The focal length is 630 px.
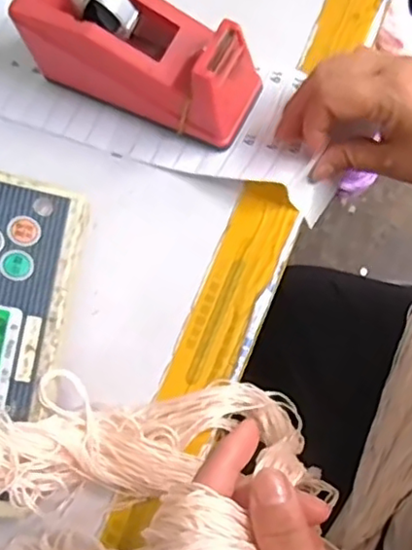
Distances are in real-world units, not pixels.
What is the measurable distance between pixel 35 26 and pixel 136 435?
0.876 feet

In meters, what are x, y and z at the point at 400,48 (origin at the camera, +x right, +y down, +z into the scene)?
(0.266, -0.306, 0.866)

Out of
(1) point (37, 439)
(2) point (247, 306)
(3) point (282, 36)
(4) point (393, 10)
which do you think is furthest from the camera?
(4) point (393, 10)

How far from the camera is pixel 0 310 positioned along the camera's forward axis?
15.54 inches

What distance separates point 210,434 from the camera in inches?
15.19

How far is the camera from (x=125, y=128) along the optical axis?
0.471 meters

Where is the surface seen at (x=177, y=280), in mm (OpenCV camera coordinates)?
(-18, 5, 428)

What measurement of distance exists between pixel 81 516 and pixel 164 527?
15.6 cm

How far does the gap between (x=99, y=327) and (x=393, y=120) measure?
0.226m

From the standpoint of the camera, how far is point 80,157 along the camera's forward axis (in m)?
0.470

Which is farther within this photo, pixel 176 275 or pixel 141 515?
pixel 176 275

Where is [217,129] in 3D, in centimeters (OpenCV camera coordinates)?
(0.9, -9.5, 43.5)

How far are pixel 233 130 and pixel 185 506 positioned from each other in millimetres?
272

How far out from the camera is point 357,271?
112.4cm

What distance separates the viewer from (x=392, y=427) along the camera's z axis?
46.5cm

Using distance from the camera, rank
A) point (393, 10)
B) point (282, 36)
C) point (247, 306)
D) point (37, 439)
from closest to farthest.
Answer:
point (37, 439) < point (247, 306) < point (282, 36) < point (393, 10)

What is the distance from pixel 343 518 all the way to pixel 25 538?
0.225m

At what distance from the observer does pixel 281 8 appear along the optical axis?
494 mm

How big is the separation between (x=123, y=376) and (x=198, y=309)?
0.209 feet

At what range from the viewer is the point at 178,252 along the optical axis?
43.4 cm

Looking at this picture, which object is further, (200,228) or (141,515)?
(200,228)

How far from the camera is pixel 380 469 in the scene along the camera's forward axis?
0.443m
